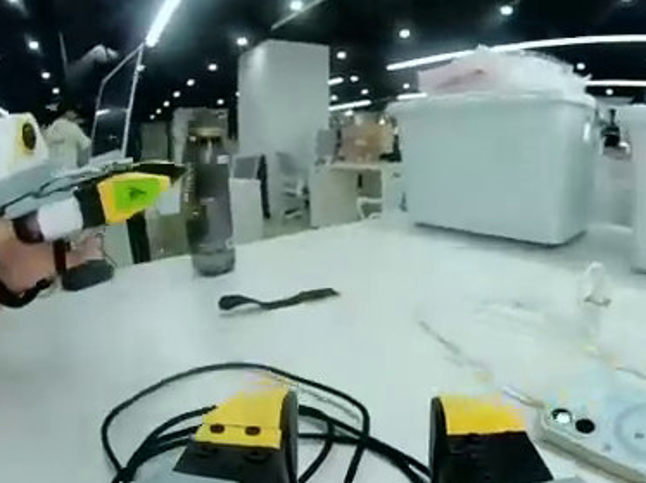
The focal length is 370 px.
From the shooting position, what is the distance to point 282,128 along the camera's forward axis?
4997 millimetres

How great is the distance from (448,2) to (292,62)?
7.891 ft

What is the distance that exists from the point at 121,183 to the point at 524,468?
244 mm

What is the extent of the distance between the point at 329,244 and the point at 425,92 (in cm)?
43.8

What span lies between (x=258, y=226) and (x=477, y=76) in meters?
1.92

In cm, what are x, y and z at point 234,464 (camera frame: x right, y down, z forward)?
(-2.2, 5.1, 7.1)

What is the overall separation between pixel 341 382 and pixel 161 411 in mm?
143

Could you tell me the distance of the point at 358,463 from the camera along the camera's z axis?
182mm

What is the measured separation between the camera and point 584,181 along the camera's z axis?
21.98 inches

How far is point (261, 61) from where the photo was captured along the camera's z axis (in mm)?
4798

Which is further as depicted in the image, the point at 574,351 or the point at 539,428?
the point at 574,351

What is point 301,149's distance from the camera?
5.10m

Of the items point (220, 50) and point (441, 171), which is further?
point (220, 50)

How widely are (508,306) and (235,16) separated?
16.619 feet

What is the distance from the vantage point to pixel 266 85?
4.82 metres

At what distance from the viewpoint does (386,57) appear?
5201 mm

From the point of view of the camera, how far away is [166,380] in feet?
0.88

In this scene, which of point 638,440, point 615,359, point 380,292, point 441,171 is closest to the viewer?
point 638,440

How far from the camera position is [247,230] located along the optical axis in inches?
90.03

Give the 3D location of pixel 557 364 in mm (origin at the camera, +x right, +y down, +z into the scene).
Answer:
(189, 107, 244)

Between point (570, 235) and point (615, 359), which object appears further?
point (570, 235)

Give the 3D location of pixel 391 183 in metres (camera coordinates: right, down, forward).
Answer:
(0.594, -0.507, 3.130)

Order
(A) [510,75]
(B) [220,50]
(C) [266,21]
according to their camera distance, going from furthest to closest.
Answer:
1. (B) [220,50]
2. (C) [266,21]
3. (A) [510,75]
